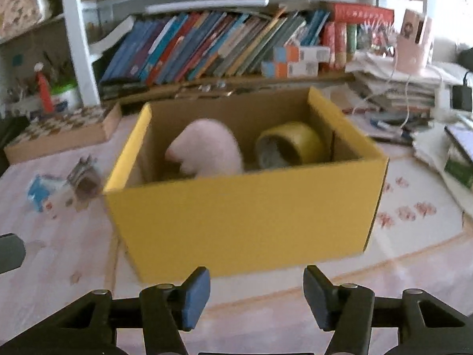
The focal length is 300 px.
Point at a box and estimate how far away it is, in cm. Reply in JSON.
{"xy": [306, 214], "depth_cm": 25.5}
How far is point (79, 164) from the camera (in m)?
0.387
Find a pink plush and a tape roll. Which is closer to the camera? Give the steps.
Pink plush: at (206, 148), depth ≈ 35.1 cm
Tape roll: at (283, 154), depth ≈ 42.0 cm
Depths: 35.1 < 42.0
Closer: pink plush
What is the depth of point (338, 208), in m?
0.258
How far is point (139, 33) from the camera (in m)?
0.636
